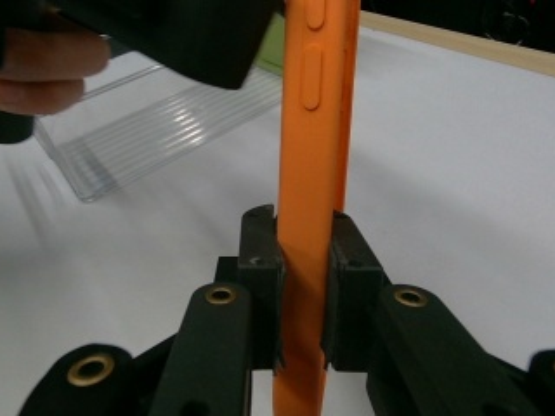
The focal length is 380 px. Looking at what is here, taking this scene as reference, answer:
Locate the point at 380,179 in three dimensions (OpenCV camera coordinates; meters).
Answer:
(0.070, -0.019, 0.259)

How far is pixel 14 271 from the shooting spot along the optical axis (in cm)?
22.8

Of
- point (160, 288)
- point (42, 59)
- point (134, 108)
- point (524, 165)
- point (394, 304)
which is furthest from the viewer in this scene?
point (134, 108)

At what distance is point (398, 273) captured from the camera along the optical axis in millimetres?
206

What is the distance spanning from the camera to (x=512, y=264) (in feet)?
0.670

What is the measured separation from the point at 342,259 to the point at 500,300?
15.1cm

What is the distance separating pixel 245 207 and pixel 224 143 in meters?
0.080

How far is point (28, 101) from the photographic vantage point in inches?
6.34

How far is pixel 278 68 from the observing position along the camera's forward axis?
0.383 meters

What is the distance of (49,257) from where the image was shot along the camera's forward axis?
234mm

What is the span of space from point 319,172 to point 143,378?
0.049 meters

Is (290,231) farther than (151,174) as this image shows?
No

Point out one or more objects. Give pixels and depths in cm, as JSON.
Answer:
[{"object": "white counter", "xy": [496, 189], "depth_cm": 24.4}, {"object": "orange phone case", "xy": [314, 130], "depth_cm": 7.4}]

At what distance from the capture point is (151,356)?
0.204ft

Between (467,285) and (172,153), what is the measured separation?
227 mm

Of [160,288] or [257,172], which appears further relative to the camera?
[257,172]

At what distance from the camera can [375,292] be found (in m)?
0.074

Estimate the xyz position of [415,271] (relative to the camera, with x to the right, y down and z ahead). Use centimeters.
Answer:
(7.3, 3.4, 20.5)
